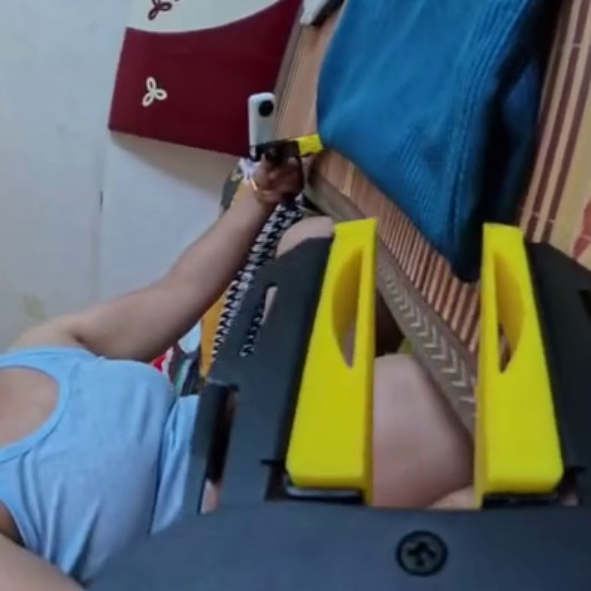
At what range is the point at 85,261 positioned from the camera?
2.086 meters

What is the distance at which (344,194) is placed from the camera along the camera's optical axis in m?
0.740

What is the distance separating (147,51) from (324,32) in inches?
33.91

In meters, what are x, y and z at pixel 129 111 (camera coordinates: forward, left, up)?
(1.748, 0.790, 0.775)

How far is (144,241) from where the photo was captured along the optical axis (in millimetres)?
2017

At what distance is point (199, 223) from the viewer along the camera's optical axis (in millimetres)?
1945

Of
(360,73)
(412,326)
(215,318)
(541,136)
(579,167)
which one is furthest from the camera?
(215,318)

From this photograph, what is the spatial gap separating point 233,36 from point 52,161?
107.8 centimetres

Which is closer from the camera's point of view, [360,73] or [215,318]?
[360,73]

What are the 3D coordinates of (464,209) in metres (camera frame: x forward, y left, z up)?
(0.220, -0.095, 0.048)

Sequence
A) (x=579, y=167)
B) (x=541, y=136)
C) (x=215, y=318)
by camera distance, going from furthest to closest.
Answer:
1. (x=215, y=318)
2. (x=541, y=136)
3. (x=579, y=167)

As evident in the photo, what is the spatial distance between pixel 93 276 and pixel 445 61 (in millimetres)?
2165

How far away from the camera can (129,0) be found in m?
1.585

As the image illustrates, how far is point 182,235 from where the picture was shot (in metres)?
1.979

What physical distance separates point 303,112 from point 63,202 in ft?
4.520

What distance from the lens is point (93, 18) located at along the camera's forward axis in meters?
1.627

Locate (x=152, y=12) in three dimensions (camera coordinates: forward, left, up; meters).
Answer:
(1.576, 0.712, 1.176)

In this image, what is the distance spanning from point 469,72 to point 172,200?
6.128 ft

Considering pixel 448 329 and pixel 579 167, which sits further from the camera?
pixel 448 329

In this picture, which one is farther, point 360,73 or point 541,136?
point 360,73

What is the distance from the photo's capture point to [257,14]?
5.020 ft

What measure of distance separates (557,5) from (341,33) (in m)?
0.615

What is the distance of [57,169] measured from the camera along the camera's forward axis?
6.263 feet
